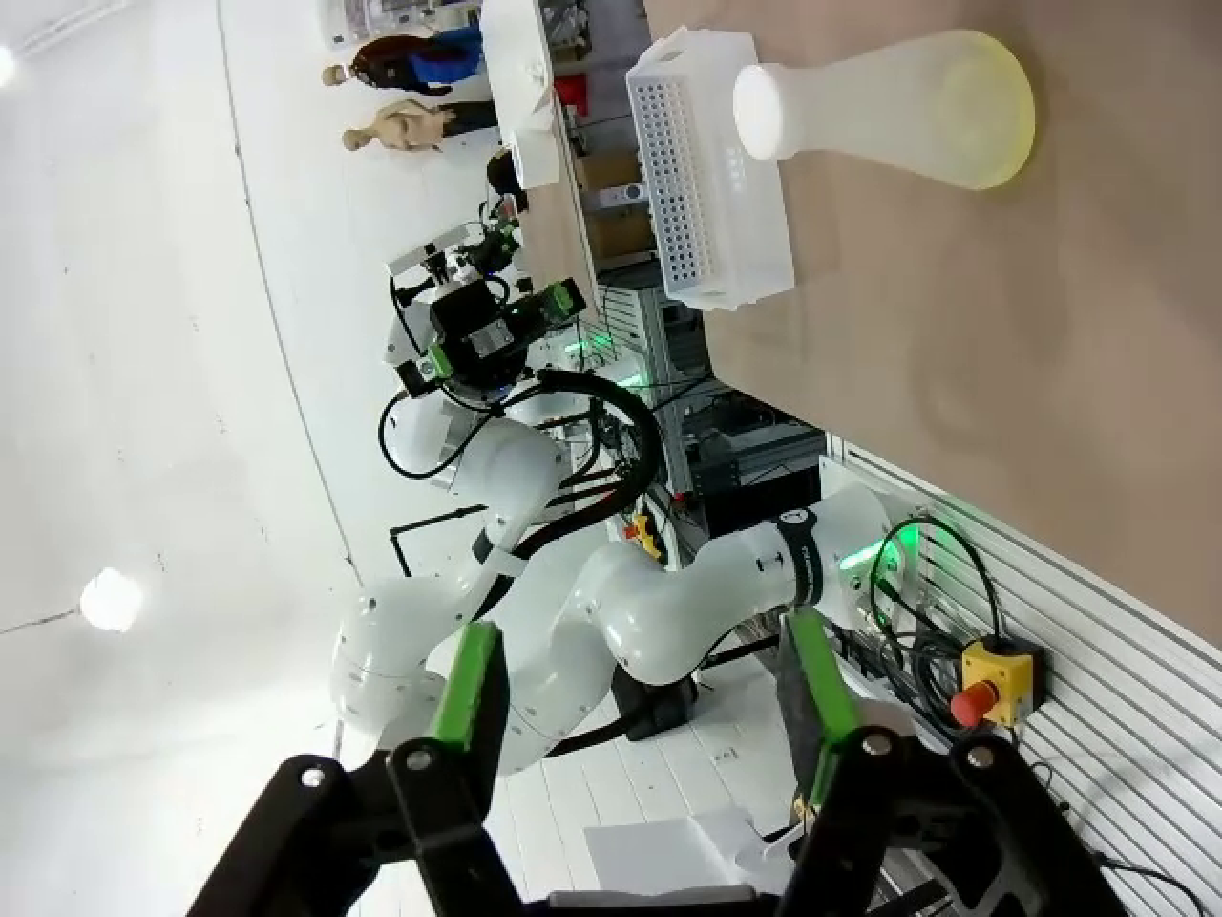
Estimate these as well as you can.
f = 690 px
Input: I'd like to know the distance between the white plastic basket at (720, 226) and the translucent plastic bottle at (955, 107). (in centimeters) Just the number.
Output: 50
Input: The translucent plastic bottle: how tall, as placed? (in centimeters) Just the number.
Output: 17
